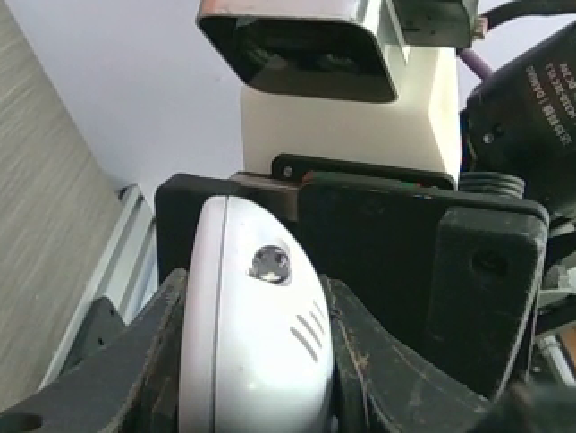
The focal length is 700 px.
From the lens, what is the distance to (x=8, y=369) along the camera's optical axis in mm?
413

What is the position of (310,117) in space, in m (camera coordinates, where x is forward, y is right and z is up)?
(0.184, 0.006, 0.026)

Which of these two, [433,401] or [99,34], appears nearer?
[433,401]

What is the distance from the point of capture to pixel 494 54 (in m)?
0.689

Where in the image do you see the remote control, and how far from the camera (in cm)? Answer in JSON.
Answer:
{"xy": [247, 382], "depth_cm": 7.8}

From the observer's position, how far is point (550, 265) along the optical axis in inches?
11.64

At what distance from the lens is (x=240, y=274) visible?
0.089m

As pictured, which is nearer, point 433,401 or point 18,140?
point 433,401

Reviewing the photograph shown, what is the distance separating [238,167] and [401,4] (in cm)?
57.1

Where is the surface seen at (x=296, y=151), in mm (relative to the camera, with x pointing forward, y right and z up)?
(192, 2, 18)

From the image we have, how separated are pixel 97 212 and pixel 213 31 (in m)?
0.494

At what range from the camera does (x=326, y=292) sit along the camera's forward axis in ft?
0.428

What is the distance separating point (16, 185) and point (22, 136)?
5.5cm

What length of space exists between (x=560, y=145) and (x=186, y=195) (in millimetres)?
120

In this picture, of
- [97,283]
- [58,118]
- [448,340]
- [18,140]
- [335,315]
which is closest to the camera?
[335,315]

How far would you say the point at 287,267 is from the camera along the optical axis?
93 mm

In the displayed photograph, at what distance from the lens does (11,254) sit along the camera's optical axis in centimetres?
46.4

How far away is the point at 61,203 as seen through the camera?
22.15 inches
